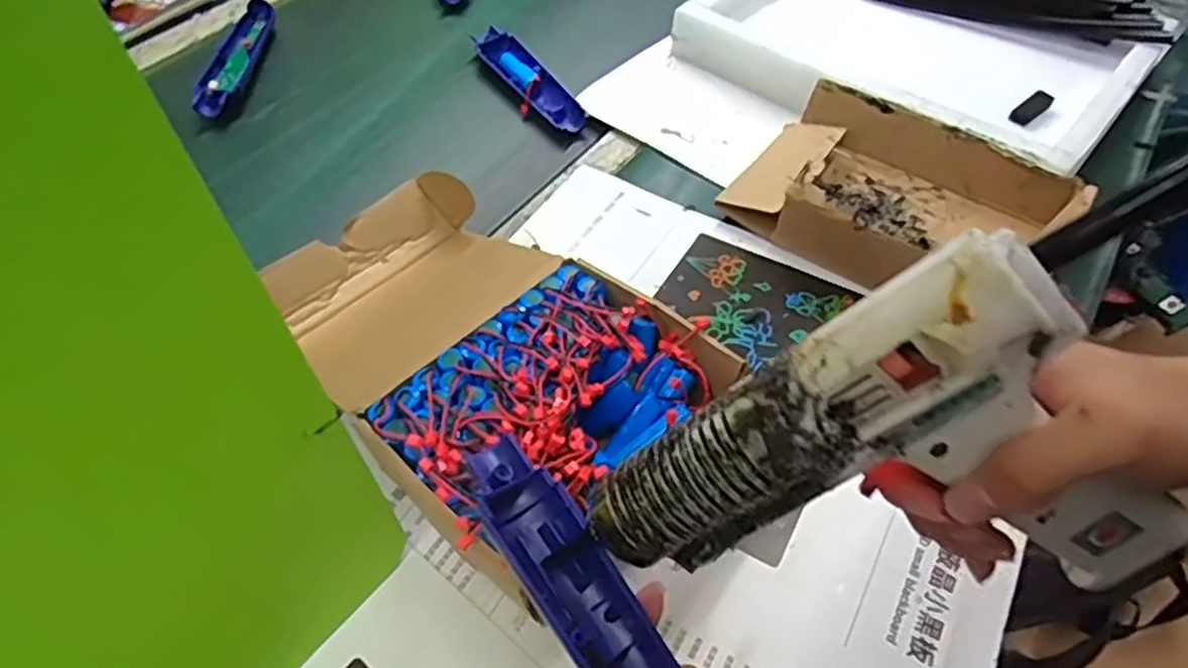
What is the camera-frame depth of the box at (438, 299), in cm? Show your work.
Edges: (261, 271), (741, 372)
True size across the view ~ 29.9 cm
Size in pixels = sqrt((741 - 261)**2 + (372 - 271)**2) = 491 px
Focal length ~ 750 px
Distance from the camera = focal length * true size / size in pixels = 750 * 29.9 / 491 = 45.7 cm
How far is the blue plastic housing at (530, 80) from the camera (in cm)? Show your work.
Edges: (482, 34), (576, 134)
True size across the view ~ 12.4 cm
Size in pixels = sqrt((576 - 482)**2 + (134 - 34)**2) = 137 px
Distance from the camera = focal length * true size / size in pixels = 750 * 12.4 / 137 = 67.9 cm
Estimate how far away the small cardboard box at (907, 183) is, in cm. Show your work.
Edges: (716, 203), (1095, 188)
True size across the view ~ 27.7 cm
Size in pixels = sqrt((1095 - 716)**2 + (203 - 188)**2) = 379 px
Distance from the camera = focal length * true size / size in pixels = 750 * 27.7 / 379 = 54.8 cm
